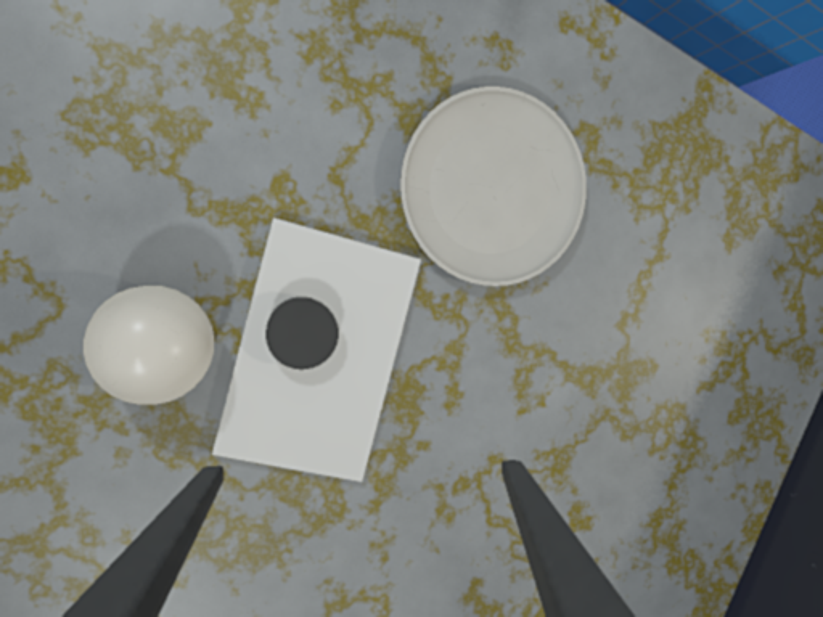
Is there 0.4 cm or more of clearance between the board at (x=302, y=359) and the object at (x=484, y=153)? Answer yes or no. Yes.
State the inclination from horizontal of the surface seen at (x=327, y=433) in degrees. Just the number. 0
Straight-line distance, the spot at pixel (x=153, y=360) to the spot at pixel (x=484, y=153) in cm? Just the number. 24.4
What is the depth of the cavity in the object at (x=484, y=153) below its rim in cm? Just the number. 1.1
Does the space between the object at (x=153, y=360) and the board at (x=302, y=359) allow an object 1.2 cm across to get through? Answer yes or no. Yes.
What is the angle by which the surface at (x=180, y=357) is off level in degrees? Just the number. 38
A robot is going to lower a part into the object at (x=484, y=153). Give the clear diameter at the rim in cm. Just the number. 12.6
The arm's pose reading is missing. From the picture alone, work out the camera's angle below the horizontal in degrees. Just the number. 76
